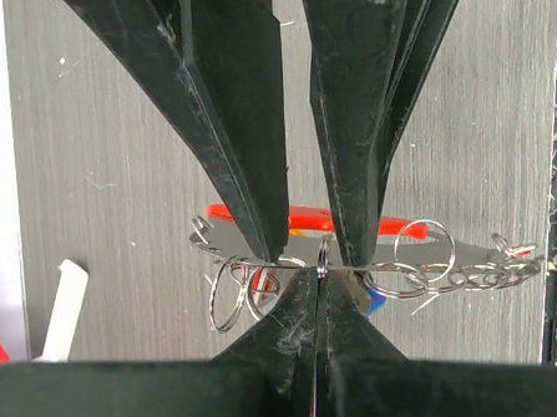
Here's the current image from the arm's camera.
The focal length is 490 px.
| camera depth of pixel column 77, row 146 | 67.3 centimetres |
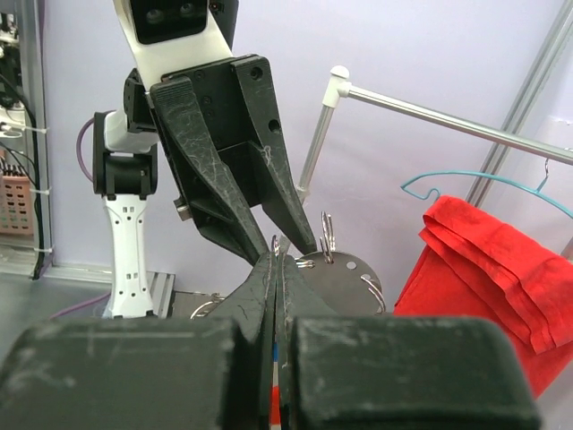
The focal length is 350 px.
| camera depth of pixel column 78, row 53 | 64.9 centimetres |
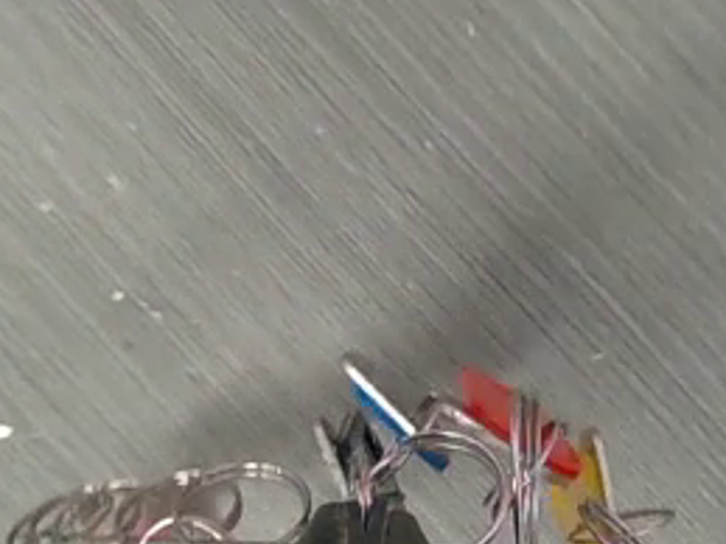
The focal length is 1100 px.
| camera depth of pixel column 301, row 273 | 33.1 centimetres |
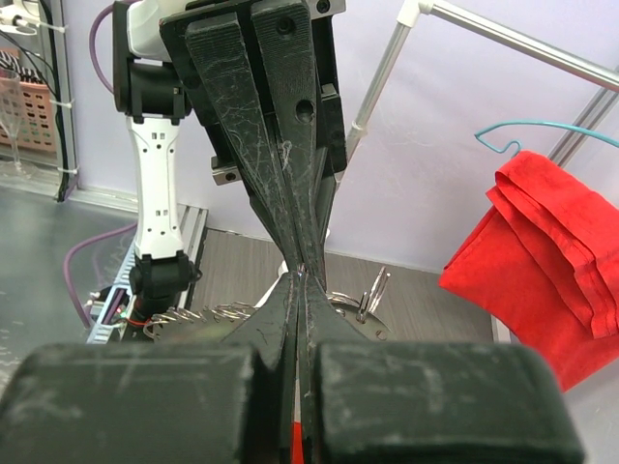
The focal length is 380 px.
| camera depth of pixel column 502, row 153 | 82.7 centimetres |
